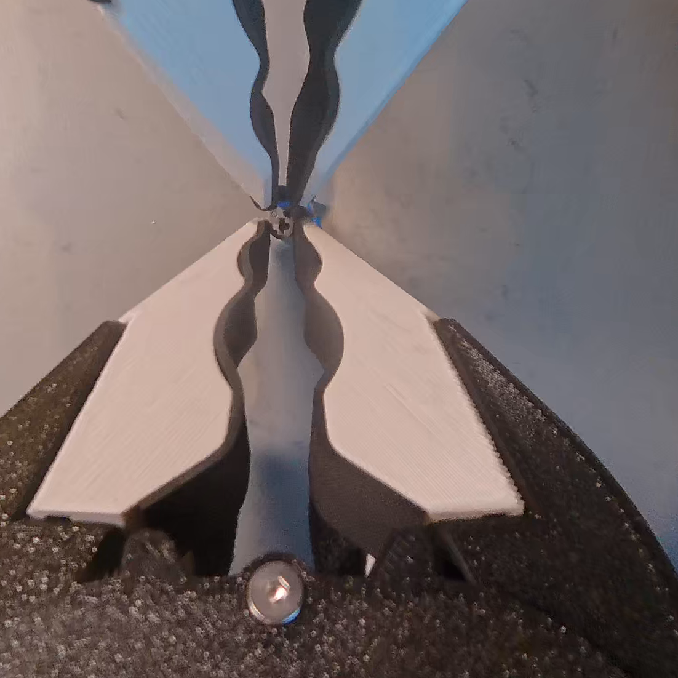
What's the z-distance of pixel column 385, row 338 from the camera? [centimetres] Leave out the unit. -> 9.5
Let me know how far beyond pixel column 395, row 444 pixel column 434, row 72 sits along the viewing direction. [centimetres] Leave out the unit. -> 9.3
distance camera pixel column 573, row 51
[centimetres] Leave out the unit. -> 18.3
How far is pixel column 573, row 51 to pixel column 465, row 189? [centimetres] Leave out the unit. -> 7.1
